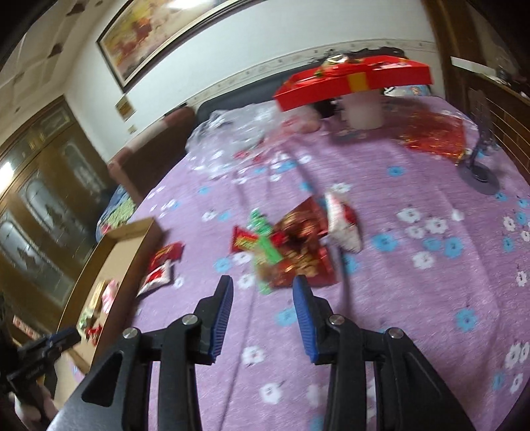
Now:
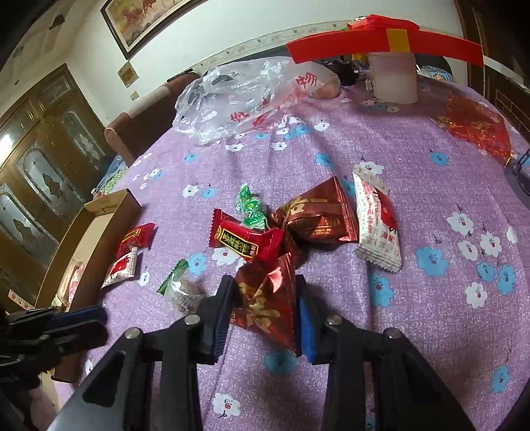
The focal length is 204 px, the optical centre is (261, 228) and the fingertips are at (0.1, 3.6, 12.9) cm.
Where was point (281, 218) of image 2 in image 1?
[280, 227]
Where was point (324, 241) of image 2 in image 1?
[308, 236]
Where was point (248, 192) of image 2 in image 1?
[257, 213]
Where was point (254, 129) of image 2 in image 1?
[253, 165]
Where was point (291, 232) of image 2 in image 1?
[288, 234]
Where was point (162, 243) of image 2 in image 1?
[191, 255]
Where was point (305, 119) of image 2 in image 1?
[293, 154]
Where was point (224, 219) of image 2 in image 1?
[241, 232]
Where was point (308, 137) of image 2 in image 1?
[295, 169]
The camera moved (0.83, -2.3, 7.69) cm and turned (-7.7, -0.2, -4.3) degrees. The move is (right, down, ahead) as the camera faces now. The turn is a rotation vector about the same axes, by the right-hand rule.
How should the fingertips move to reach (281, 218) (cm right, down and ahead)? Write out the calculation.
Same point in image 1: (280, 227)
Lens distortion: small
With the camera's turn undone = (280, 227) rotated by (7.7, 0.2, 4.3) degrees = (282, 201)
Parallax in y = 201 - 218 = -17 px
Pixels from centre = 201 - 228 = -27 px
Depth = (focal length × move down - pixels from centre × move ahead) / parallax = (204 × (-2.3) - (-27) × 7.69) / (-17) = (-469.2 - (-207.63)) / (-17) = -261.57 / (-17) = 15.4 cm
Right of the camera = (x - centre x) × depth / focal length = (281 - 261) × 15.4 / 204 = 1.5 cm
Down from the camera = (y - centre y) × depth / focal length = (218 - 228) × 15.4 / 204 = -0.8 cm
From the fingertips = (right, down, depth) - fingertips = (1.5, -0.8, 15.4) - (0.1, 3.6, 12.9) = (1.4, -4.4, 2.5) cm
Between the fingers? no
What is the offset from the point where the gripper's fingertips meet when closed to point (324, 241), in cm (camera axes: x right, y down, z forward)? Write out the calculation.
Same point in image 1: (308, 236)
Lens distortion: small
With the camera's turn undone = (308, 236) rotated by (7.7, 0.2, 4.3) degrees = (309, 212)
Parallax in y = 212 - 241 = -29 px
Pixels from centre = 212 - 228 = -16 px
Depth = (focal length × move down - pixels from centre × move ahead) / parallax = (204 × (-2.3) - (-16) × 7.69) / (-29) = (-469.2 - (-123.04)) / (-29) = -346.16 / (-29) = 11.9 cm
Right of the camera = (x - centre x) × depth / focal length = (324 - 261) × 11.9 / 204 = 3.7 cm
Down from the camera = (y - centre y) × depth / focal length = (241 - 228) × 11.9 / 204 = 0.8 cm
From the fingertips = (right, down, depth) - fingertips = (3.7, 0.8, 11.9) - (0.1, 3.6, 12.9) = (3.6, -2.8, -1.0) cm
Between the fingers? no
